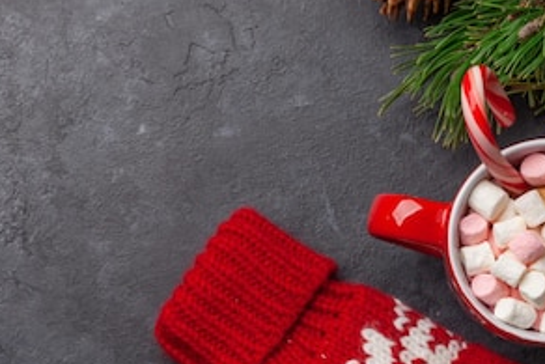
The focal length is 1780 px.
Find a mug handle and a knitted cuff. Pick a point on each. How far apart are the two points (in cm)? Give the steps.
Mug handle: pixel (411, 223), depth ~ 81.1 cm
Knitted cuff: pixel (239, 303), depth ~ 85.5 cm
Difference across the image ~ 8.6 cm
Depth difference = 85.5 - 81.1 = 4.4 cm
Straight-line distance = sqrt(difference across the image**2 + depth difference**2) = sqrt(8.6**2 + 4.4**2) = 9.7 cm
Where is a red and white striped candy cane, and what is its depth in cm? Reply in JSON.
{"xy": [480, 124], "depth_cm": 77.0}
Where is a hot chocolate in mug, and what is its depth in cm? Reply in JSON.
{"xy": [447, 247], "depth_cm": 80.3}
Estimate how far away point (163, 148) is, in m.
0.88
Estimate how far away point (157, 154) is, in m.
0.88
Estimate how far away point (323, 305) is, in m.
0.86
